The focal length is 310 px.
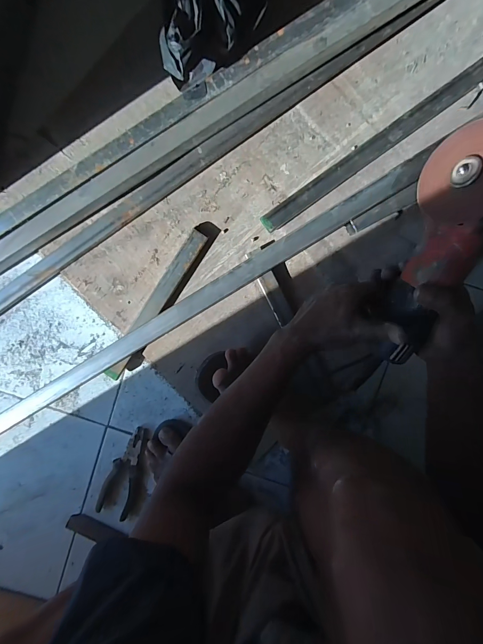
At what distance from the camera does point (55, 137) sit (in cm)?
58.6

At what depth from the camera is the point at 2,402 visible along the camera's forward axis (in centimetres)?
66.4

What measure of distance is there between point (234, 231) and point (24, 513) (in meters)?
0.761

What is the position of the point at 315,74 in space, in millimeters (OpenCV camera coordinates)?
(130, -434, 542)

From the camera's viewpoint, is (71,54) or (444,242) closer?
(444,242)

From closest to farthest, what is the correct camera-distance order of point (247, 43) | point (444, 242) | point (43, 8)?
point (444, 242) → point (247, 43) → point (43, 8)

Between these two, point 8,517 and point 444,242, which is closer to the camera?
point 444,242

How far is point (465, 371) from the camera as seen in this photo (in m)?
0.361

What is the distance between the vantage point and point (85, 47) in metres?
0.715

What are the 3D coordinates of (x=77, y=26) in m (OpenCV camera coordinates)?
(-0.361, -0.650, 0.679)

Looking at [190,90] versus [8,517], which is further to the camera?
[8,517]

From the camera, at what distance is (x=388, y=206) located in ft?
1.800

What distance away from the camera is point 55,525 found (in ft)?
2.208

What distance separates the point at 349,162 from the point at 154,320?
0.452 metres

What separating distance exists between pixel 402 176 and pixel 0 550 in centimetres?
109.6

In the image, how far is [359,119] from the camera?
56.8 centimetres

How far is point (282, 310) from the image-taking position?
1.914ft

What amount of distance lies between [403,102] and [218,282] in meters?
0.470

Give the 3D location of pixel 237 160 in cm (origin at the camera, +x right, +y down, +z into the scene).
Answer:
(-0.8, -30.6, 58.4)

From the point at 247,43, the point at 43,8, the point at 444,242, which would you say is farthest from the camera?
the point at 43,8

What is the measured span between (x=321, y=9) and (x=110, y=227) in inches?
20.61

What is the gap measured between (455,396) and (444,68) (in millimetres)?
586

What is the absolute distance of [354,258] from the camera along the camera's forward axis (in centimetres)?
57.9
